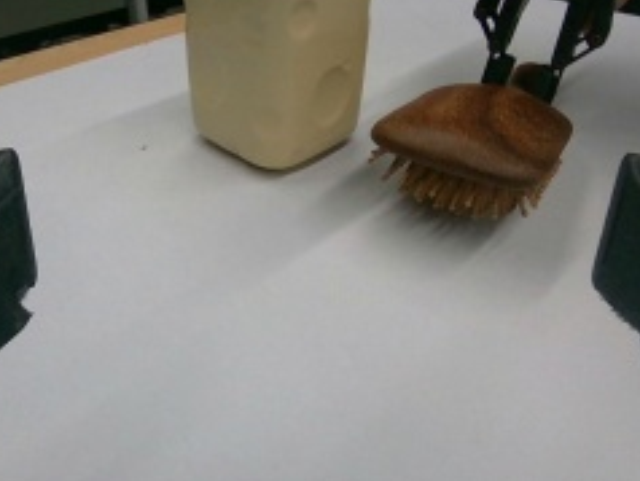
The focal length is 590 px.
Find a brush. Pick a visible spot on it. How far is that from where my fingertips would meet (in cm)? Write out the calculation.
Where the fingertips would meet: pixel (323, 206), depth ≈ 11.2 cm
Brush: pixel (474, 138), depth ≈ 26.1 cm
Ahead = object depth - fingertip depth = 26.1 - 11.2 = 14.9 cm
Right of the fingertips ≈ 8.1 cm
Down from the fingertips ≈ -2.8 cm
Distance = sqrt(ahead^2 + right^2 + down^2) = sqrt(14.9^2 + 8.1^2 + (-2.8)^2) = 17.2 cm
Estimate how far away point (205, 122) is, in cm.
34.1
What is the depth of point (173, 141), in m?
0.36
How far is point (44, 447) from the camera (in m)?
0.19
